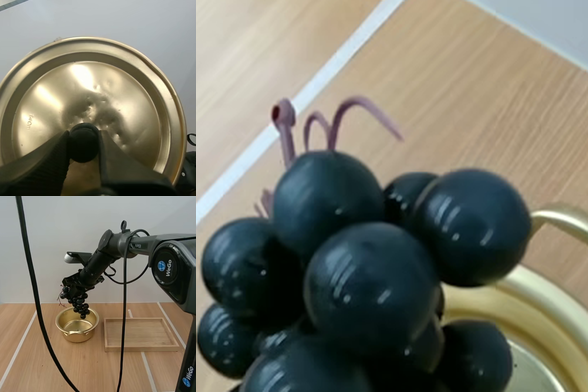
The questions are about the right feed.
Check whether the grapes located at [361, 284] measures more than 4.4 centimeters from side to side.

no

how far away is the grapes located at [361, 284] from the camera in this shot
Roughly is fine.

Roughly 9 centimeters.

